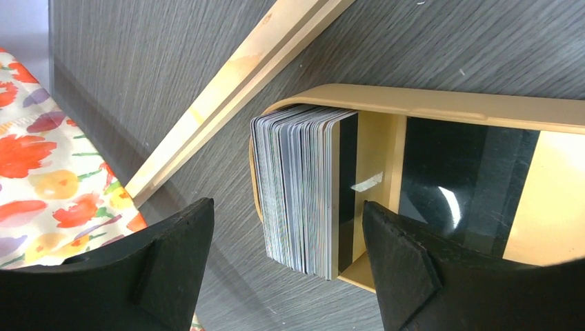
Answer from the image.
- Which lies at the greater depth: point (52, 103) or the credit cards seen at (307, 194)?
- Point (52, 103)
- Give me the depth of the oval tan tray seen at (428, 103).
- Approx. 121 millimetres
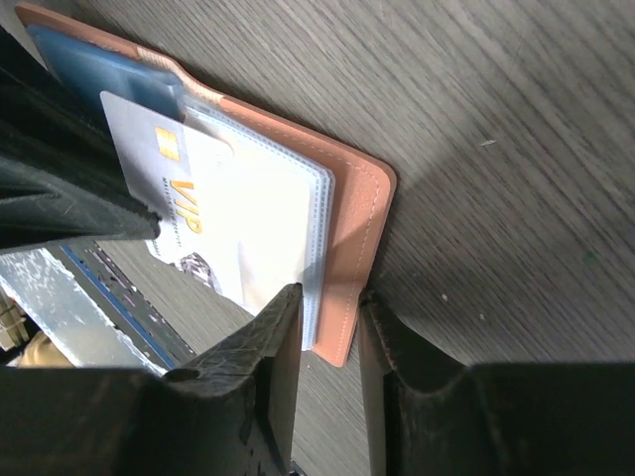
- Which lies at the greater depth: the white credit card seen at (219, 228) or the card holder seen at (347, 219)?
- The white credit card
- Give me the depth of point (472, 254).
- Approx. 111 millimetres
